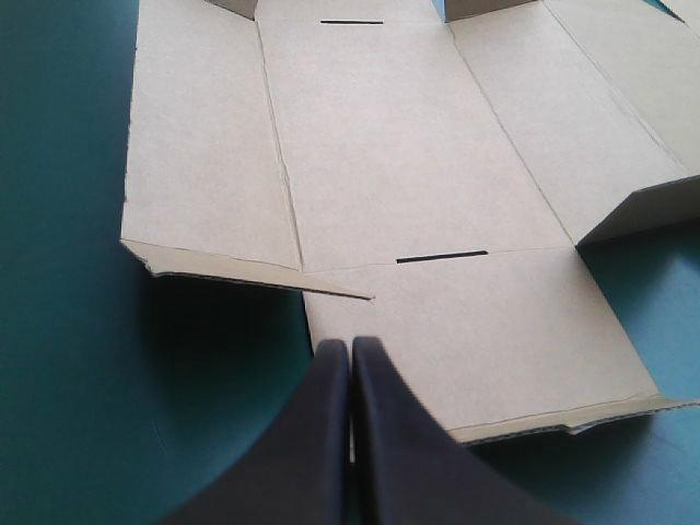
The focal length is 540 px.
* **depth at pixel [436, 167] (mm):** 370
* **which farther pixel [604, 245] or pixel [304, 409]:** pixel [604, 245]
* **pixel [501, 280] z distance from camera (mm):** 317
* **pixel [572, 363]/pixel [313, 42] farther from lens:** pixel [313, 42]
